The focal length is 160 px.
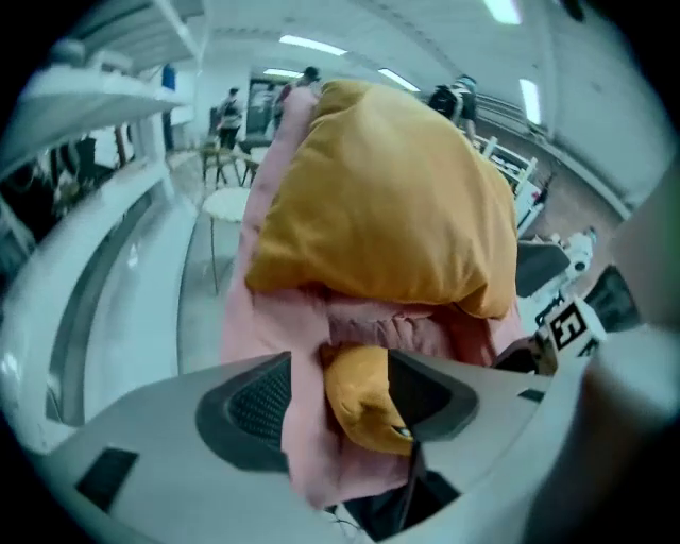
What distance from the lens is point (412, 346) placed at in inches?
14.21

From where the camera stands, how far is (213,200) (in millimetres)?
559

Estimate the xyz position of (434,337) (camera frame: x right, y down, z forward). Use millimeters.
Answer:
(253, 171, 378)

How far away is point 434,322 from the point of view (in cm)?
40.8

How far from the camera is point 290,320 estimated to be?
18.5 cm

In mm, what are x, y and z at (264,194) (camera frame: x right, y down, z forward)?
(-109, -114, 205)

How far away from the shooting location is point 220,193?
1.971ft

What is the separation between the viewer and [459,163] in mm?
158

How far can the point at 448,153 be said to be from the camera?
0.15 meters

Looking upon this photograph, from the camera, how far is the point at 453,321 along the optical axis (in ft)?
1.24

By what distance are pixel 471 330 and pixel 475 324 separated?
21 mm

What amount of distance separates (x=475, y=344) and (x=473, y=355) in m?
0.03

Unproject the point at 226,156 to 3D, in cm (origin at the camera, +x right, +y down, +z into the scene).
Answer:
(-119.8, -124.8, 126.7)

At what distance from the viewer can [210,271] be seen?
893 mm

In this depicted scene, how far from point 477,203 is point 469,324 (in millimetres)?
307
